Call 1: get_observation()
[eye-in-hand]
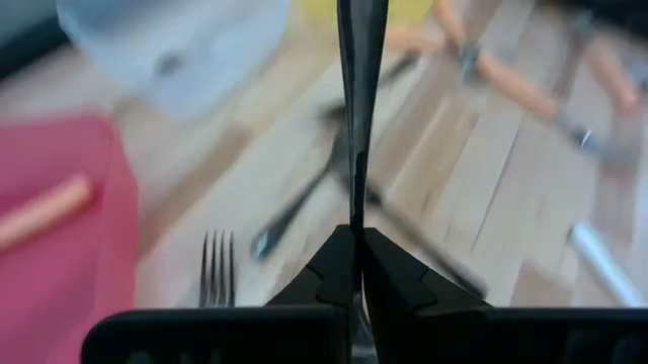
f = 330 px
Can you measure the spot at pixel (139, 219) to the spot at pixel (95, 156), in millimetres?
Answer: Around 58 mm
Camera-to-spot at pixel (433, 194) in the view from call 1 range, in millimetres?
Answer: Around 311 mm
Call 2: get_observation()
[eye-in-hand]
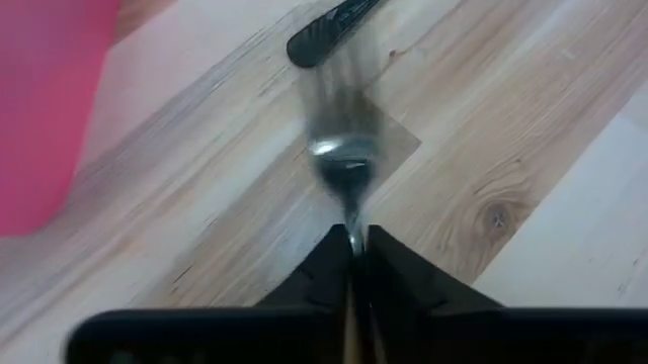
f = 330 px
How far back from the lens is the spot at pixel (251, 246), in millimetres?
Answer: Around 101 mm
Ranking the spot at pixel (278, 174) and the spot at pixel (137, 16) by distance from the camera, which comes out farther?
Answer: The spot at pixel (137, 16)
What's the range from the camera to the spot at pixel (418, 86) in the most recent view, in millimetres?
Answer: Around 110 mm
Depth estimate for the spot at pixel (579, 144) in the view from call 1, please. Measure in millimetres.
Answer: Around 367 mm
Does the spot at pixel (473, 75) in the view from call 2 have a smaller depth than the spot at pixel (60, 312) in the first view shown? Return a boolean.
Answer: True
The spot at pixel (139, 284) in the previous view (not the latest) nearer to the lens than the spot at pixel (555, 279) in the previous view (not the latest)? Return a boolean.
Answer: True
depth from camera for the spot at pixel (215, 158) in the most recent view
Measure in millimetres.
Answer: Around 110 mm
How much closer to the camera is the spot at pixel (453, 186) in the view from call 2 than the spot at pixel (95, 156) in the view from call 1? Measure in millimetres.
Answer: 150 mm
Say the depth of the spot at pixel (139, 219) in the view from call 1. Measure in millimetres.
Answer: Around 263 mm
